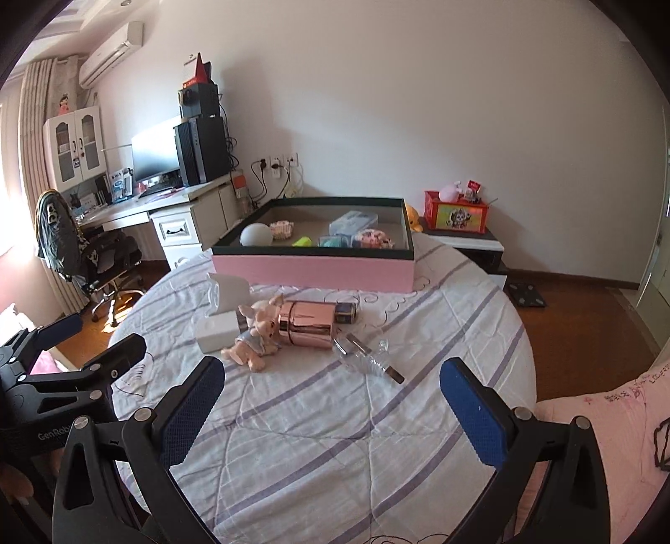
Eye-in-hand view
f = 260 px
For an observer way out past the white ball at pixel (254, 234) and the rose-gold cylinder at pixel (305, 324), facing the camera, which would be the foreground object, the rose-gold cylinder at pixel (305, 324) or the white ball?
(1) the white ball
(2) the rose-gold cylinder
(1) the white ball
If the photo is trimmed a little at a time from the top, which of the white ball or the rose-gold cylinder at pixel (305, 324) gets cut off first?
(1) the rose-gold cylinder
(2) the white ball
(2) the white ball
In top-left-origin pixel coordinates, is the y of the white ball minus the y of the rose-gold cylinder at pixel (305, 324) positive or negative?
(1) negative
(2) positive
(1) negative
